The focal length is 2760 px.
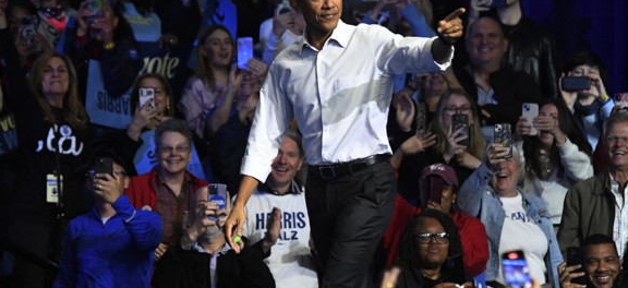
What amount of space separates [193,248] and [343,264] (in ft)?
13.7

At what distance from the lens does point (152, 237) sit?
14189 mm

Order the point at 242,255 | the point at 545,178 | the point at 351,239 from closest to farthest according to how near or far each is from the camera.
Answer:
the point at 351,239
the point at 242,255
the point at 545,178

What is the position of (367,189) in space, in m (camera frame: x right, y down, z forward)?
(0.20, 0.17, 10.31)

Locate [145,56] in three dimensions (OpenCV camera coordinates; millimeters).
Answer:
(-1118, -583, 18320)

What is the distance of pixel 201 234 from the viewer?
14.1m

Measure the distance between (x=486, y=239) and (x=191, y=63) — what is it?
3.59 m

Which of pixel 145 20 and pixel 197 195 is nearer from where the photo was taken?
pixel 197 195

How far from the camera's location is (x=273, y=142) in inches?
436

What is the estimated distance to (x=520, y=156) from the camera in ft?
52.9

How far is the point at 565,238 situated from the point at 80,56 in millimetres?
3862

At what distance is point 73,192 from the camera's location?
16.1m

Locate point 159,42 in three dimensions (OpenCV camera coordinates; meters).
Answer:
(-1.04, -0.68, 18.52)

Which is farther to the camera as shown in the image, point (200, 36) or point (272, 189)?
point (200, 36)

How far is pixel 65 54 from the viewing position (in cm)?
1832

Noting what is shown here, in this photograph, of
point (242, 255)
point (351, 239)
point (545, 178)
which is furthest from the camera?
point (545, 178)

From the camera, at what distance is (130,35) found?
60.8 feet

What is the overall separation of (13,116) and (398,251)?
3.41 meters

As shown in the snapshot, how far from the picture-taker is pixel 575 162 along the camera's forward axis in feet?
54.2

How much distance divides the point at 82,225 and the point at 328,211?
14.4ft

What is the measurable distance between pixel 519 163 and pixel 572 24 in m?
3.95

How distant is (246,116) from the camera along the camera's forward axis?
16.8m

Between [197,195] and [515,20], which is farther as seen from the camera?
[515,20]
